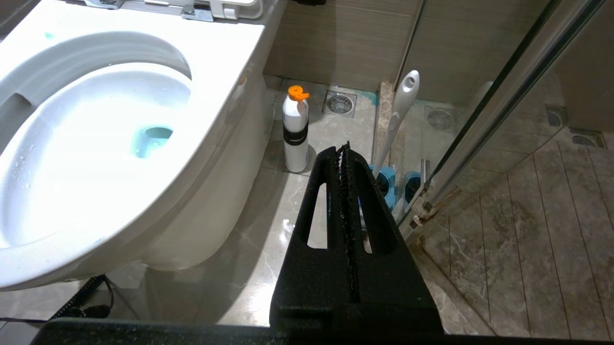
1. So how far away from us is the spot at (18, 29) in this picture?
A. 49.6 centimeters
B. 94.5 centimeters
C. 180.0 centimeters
A.
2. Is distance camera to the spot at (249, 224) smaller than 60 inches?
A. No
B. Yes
B.
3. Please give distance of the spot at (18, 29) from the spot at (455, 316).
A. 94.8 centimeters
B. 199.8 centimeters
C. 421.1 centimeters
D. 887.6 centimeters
A.
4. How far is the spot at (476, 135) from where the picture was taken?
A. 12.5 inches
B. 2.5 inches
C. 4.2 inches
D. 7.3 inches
A.
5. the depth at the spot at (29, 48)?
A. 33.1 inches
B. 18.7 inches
B.
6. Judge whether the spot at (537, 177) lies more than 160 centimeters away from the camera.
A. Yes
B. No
B.
